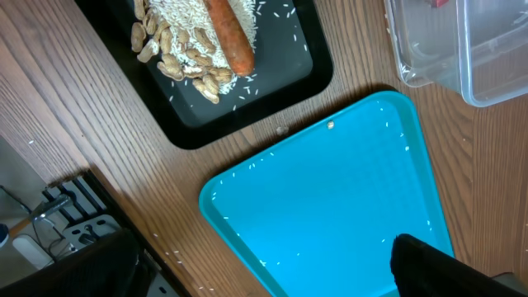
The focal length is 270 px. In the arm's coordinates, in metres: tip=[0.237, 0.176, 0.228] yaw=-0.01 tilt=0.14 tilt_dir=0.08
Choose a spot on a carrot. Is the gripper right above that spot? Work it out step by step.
Carrot: at (235, 45)
Where the gripper would land: (236, 91)
Gap right in the picture ≈ 0.000 m
Gap up in the picture ≈ 0.051 m
Picture right, in the arm's axes = (cos(yaw), sin(yaw)) = (cos(-0.01), sin(-0.01)) = (1.000, -0.010)
Picture up, in the arm's axes = (-sin(yaw), cos(yaw)) = (0.010, 1.000)
Move = gap right · picture right + gap up · picture up = 0.000 · (1.000, -0.010) + 0.051 · (0.010, 1.000) = (0.001, 0.051) m
New position = tip + move = (0.237, 0.176) + (0.001, 0.051) = (0.238, 0.227) m
Distance to move = √(0.001² + 0.051²) = 0.051 m
Lined up (within 0.02 m)? 0.051 ≥ 0.02, so no
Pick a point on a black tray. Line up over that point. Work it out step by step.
Black tray: at (294, 68)
Where the gripper would land: (236, 91)
Gap right in the picture ≈ 0.065 m
Gap up in the picture ≈ 0.025 m
Picture right, in the arm's axes = (cos(yaw), sin(yaw)) = (cos(-0.01), sin(-0.01)) = (1.000, -0.010)
Picture up, in the arm's axes = (-sin(yaw), cos(yaw)) = (0.010, 1.000)
Move = gap right · picture right + gap up · picture up = 0.065 · (1.000, -0.010) + 0.025 · (0.010, 1.000) = (0.065, 0.024) m
New position = tip + move = (0.237, 0.176) + (0.065, 0.024) = (0.302, 0.200) m
Distance to move = √(0.065² + 0.024²) = 0.069 m
Lined up before moving (within 0.02 m)? 0.069 ≥ 0.02, so no
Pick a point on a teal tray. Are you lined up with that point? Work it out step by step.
Teal tray: at (308, 209)
Where the gripper would land: (236, 91)
Gap right in the picture ≈ 0.099 m
Gap up in the picture ≈ -0.175 m
Picture right, in the arm's axes = (cos(yaw), sin(yaw)) = (cos(-0.01), sin(-0.01)) = (1.000, -0.010)
Picture up, in the arm's axes = (-sin(yaw), cos(yaw)) = (0.010, 1.000)
Move = gap right · picture right + gap up · picture up = 0.099 · (1.000, -0.010) + (-0.175) · (0.010, 1.000) = (0.097, -0.176) m
New position = tip + move = (0.237, 0.176) + (0.097, -0.176) = (0.334, 0.000) m
Distance to move = √(0.097² + (-0.176)²) = 0.201 m
Lined up (within 0.02 m)? 0.201 ≥ 0.02, so no
